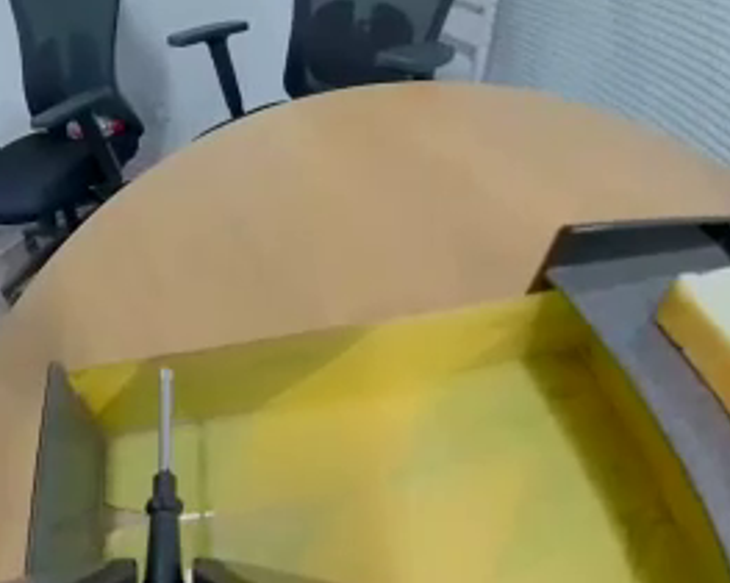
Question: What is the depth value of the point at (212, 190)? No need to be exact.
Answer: Approximately 32 centimetres

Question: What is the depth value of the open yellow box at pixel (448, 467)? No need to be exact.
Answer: Approximately 18 centimetres

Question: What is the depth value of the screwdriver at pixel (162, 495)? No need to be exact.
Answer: Approximately 10 centimetres

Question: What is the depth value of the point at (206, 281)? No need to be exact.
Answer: Approximately 24 centimetres

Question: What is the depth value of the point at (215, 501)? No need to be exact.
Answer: Approximately 15 centimetres

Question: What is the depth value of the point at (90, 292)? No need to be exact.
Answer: Approximately 22 centimetres

